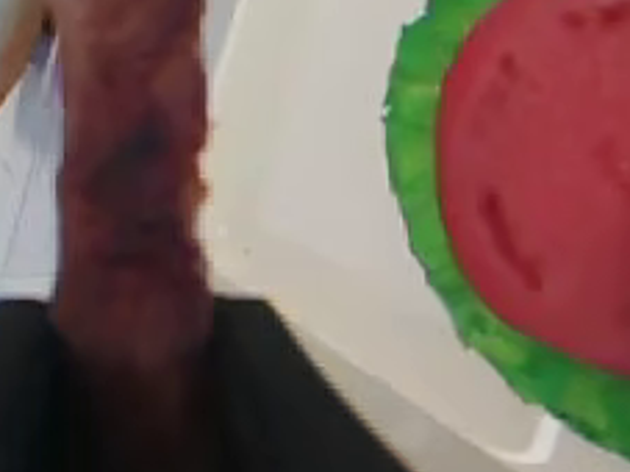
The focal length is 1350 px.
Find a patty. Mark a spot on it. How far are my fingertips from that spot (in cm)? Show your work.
Where the fingertips would meet: pixel (127, 386), depth ~ 12.2 cm
Patty: pixel (134, 320), depth ~ 10.4 cm
Ahead = object depth - fingertip depth = 10.4 - 12.2 = -1.8 cm
Right of the fingertips ~ 0.1 cm
Down from the fingertips ~ -0.9 cm
Distance = sqrt(ahead**2 + right**2 + down**2) = sqrt((-1.8)**2 + 0.1**2 + (-0.9)**2) = 2.0 cm
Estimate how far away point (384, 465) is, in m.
0.089
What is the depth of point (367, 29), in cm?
33.6
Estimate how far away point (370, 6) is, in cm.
33.5
